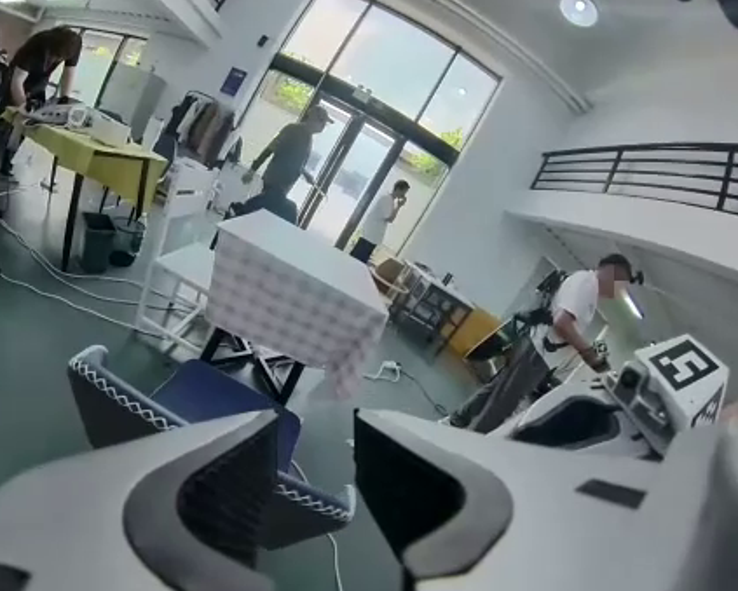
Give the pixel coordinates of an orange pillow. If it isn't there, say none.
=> none
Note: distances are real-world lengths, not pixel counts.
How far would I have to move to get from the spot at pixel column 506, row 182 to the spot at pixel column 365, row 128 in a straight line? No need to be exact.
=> 2.6 m
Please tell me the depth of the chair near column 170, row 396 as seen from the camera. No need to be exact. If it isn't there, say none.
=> 0.5 m
